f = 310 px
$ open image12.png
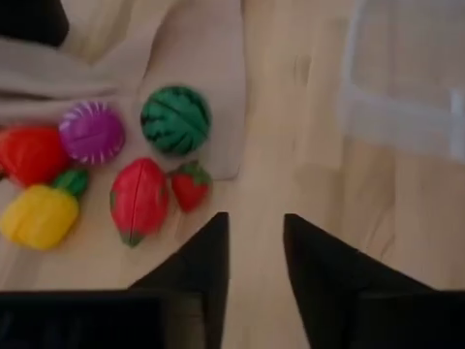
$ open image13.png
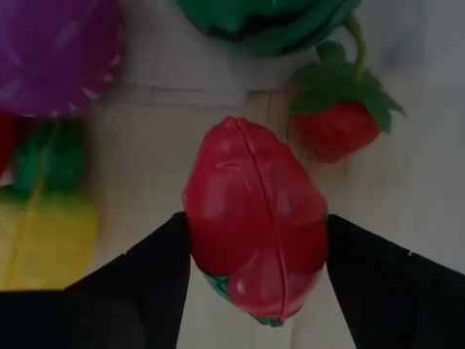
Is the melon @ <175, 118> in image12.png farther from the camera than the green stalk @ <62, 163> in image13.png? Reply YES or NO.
YES
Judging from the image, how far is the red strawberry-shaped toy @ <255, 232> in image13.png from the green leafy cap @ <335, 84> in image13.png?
5.5 centimetres
